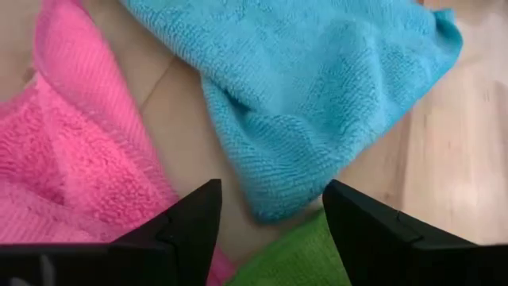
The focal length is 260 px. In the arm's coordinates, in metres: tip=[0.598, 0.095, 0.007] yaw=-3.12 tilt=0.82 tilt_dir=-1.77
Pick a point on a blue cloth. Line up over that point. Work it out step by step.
Blue cloth: pixel (318, 67)
Where the gripper would land: (277, 188)
Gap right in the picture ~ 0.023 m
Gap up in the picture ~ 0.065 m
Picture right, in the arm's axes = (cos(yaw), sin(yaw)) = (cos(-3.12), sin(-3.12)) = (-1.000, -0.022)
Picture up, in the arm's axes = (-sin(yaw), cos(yaw)) = (0.022, -1.000)
Move = gap right * picture right + gap up * picture up = 0.023 * (-1.000, -0.022) + 0.065 * (0.022, -1.000) = (-0.022, -0.066) m
Goal = tip + move = (0.598, 0.095) + (-0.022, -0.066) = (0.576, 0.029) m
Length of the move = sqrt((-0.022)**2 + (-0.066)**2) = 0.070 m
Lined up already (within 0.02 m)? 0.070 >= 0.02, so no
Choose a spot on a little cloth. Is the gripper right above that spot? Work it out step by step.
Little cloth: pixel (298, 261)
Where the gripper would land: (277, 188)
Gap right in the picture ~ 0.007 m
Gap up in the picture ~ -0.028 m
Picture right, in the arm's axes = (cos(yaw), sin(yaw)) = (cos(-3.12), sin(-3.12)) = (-1.000, -0.022)
Picture up, in the arm's axes = (-sin(yaw), cos(yaw)) = (0.022, -1.000)
Move = gap right * picture right + gap up * picture up = 0.007 * (-1.000, -0.022) + (-0.028) * (0.022, -1.000) = (-0.008, 0.028) m
Goal = tip + move = (0.598, 0.095) + (-0.008, 0.028) = (0.590, 0.123) m
Length of the move = sqrt((-0.008)**2 + 0.028**2) = 0.029 m
Lined up (within 0.02 m)? 0.029 >= 0.02, so no
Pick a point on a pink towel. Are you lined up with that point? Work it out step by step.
Pink towel: pixel (85, 187)
Where the gripper would land: (277, 188)
Gap right in the picture ~ -0.071 m
Gap up in the picture ~ -0.005 m
Picture right, in the arm's axes = (cos(yaw), sin(yaw)) = (cos(-3.12), sin(-3.12)) = (-1.000, -0.022)
Picture up, in the arm's axes = (-sin(yaw), cos(yaw)) = (0.022, -1.000)
Move = gap right * picture right + gap up * picture up = -0.071 * (-1.000, -0.022) + (-0.005) * (0.022, -1.000) = (0.071, 0.007) m
Goal = tip + move = (0.598, 0.095) + (0.071, 0.007) = (0.669, 0.102) m
Length of the move = sqrt(0.071**2 + 0.007**2) = 0.071 m
Lined up (within 0.02 m)? 0.071 >= 0.02, so no
